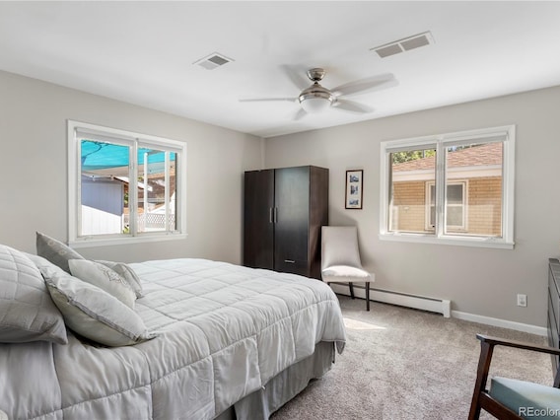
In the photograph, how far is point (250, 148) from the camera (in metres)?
5.41

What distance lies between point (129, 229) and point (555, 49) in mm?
4467

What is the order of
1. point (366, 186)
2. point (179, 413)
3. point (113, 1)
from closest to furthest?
point (179, 413)
point (113, 1)
point (366, 186)

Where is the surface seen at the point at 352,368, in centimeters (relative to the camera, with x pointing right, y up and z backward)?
(58, -128, -257)

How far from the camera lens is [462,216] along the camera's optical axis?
3928 millimetres

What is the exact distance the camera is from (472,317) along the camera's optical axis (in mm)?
3755

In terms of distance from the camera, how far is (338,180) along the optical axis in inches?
189

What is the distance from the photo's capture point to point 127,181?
3.82m

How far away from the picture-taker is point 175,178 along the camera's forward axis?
14.2 ft

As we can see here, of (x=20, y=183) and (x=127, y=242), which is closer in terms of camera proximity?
(x=20, y=183)

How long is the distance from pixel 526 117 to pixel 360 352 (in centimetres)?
301

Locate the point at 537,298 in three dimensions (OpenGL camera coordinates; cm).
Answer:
(269, -92, -341)

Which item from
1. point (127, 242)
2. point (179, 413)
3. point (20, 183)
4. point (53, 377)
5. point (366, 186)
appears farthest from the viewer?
point (366, 186)

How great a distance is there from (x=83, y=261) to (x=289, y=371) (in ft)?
4.65

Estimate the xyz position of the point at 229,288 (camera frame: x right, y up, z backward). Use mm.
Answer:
(-357, -547, -2188)

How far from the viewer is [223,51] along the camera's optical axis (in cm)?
253

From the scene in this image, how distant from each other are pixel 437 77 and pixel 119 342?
3346mm

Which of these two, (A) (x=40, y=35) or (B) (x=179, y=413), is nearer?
(B) (x=179, y=413)

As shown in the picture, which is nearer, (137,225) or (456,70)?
(456,70)

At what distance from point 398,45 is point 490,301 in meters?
2.97

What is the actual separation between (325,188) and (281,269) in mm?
1390

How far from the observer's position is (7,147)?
281 cm

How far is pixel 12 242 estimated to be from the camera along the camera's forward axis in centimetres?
286
